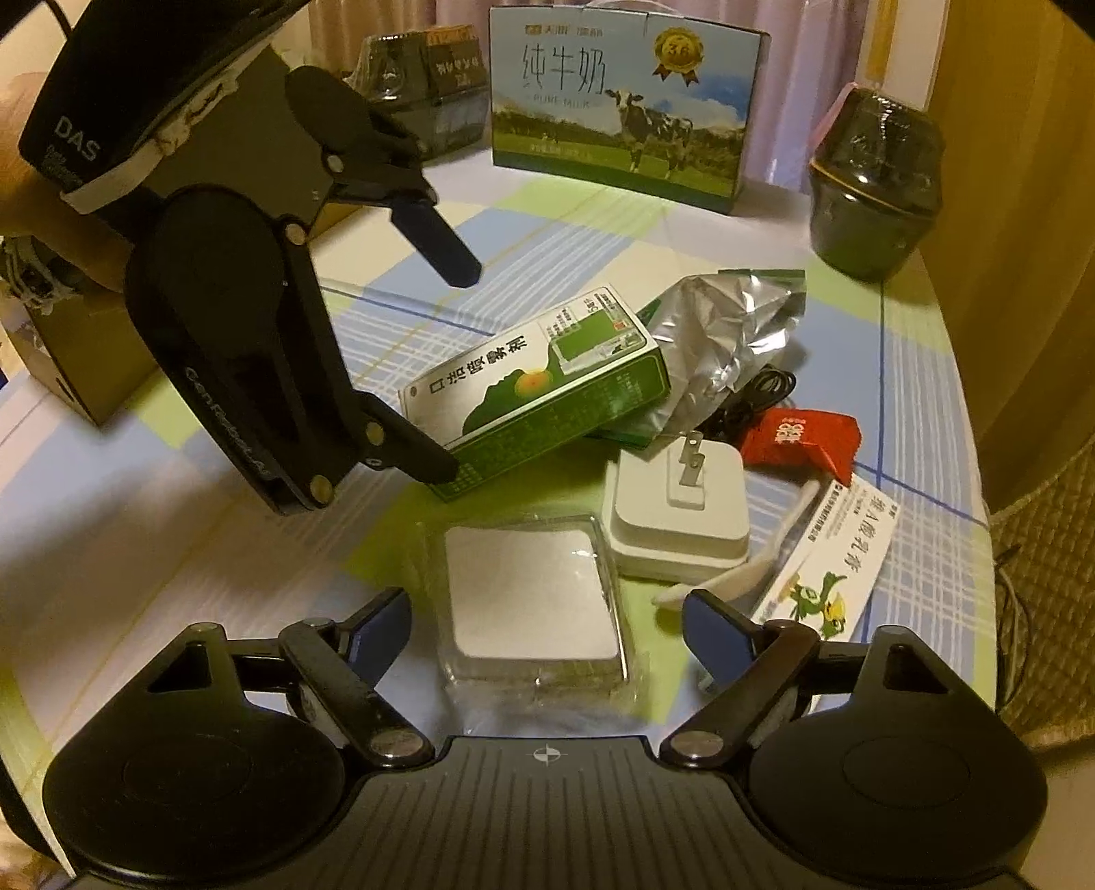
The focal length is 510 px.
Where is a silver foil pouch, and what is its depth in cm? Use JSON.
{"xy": [726, 336], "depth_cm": 26.4}
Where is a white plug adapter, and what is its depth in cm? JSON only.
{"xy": [678, 514], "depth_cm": 19.7}
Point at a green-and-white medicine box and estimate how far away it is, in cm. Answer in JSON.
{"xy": [534, 391], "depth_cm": 20.9}
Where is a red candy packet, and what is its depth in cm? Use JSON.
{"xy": [805, 439], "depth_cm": 22.4}
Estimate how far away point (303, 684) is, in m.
0.074
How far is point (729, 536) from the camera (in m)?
0.191
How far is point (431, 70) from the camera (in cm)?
43.5
